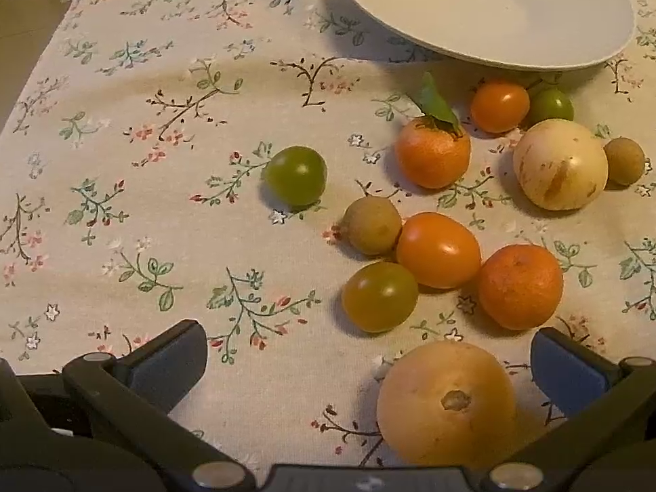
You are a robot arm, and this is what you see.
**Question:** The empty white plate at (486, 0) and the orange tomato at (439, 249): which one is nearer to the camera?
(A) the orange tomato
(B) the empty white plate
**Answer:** (A)

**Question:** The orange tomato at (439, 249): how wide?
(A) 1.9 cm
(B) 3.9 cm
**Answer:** (B)

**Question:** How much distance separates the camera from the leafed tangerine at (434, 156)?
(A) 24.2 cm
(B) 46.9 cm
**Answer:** (A)

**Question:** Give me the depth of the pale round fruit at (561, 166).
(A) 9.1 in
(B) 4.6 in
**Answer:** (A)

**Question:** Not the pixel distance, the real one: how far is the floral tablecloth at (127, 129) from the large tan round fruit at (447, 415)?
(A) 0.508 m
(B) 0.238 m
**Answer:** (B)

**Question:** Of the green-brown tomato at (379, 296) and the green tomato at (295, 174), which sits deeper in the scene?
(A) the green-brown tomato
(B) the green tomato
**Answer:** (B)

